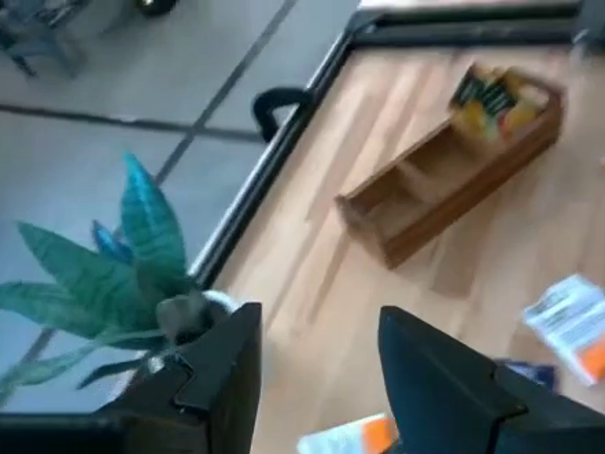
> Does the end effector need a leftward or rightward shift to align with the wooden tray at (x=442, y=159)? Use a full sentence.
To reach the wooden tray at (x=442, y=159), the hand has to go right.
> Along the gripper's forward direction, how far do the fingertips have left to the wooden tray at (x=442, y=159), in millimetres? Use a full sentence.
Counting only the direction the gripper points, the wooden tray at (x=442, y=159) is ahead of the jaw tips by 411 mm.
